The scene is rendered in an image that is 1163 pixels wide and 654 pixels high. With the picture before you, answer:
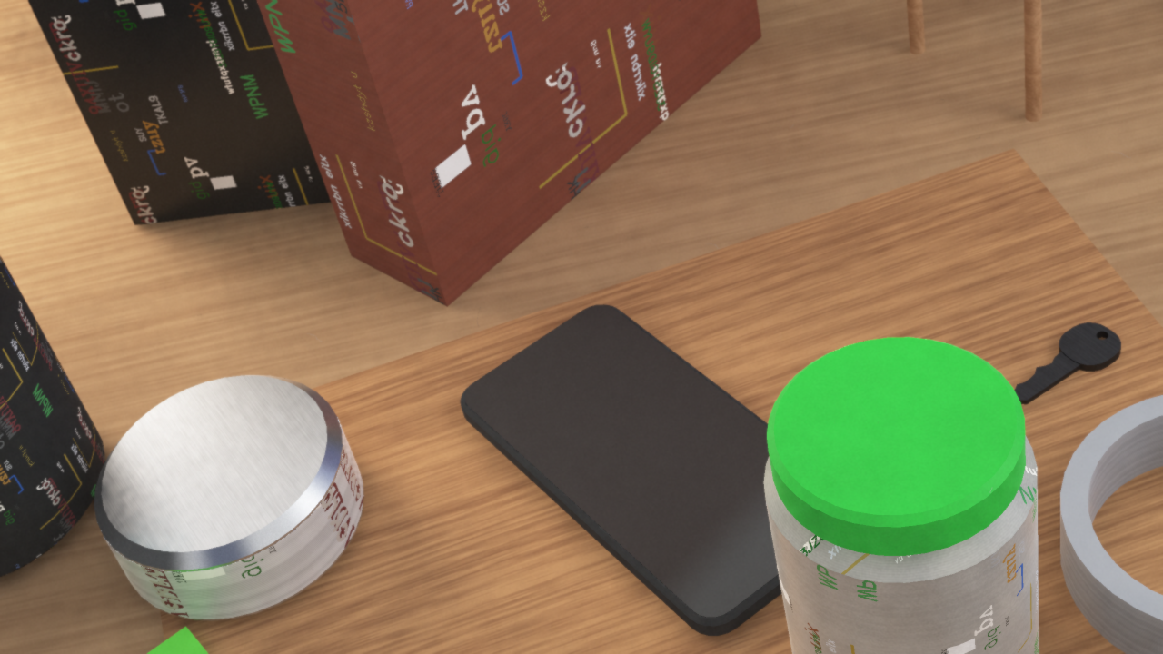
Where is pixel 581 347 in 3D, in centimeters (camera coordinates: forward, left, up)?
(62.7, 0.0, -0.7)

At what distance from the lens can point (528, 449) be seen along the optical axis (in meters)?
0.60

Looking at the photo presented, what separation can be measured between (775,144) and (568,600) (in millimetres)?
230

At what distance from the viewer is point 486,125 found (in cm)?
64.5

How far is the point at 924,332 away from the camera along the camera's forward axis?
0.61 metres

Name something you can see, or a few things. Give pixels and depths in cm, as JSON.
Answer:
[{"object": "key", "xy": [1073, 359], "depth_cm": 58.7}, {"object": "jar", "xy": [903, 504], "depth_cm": 41.9}]

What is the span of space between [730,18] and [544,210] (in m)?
0.12

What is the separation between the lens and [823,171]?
685 mm

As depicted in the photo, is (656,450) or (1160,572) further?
(656,450)

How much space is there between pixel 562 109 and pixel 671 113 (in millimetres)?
69

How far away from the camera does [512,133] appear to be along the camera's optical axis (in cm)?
65.8

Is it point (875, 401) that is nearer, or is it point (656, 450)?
point (875, 401)

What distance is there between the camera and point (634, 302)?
0.65 meters

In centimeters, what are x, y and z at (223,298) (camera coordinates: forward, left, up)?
(69.7, 14.2, 1.1)

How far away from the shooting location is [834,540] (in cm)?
42.9

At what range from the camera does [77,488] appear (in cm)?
61.2

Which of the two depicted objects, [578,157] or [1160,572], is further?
[578,157]

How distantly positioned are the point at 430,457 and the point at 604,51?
177mm
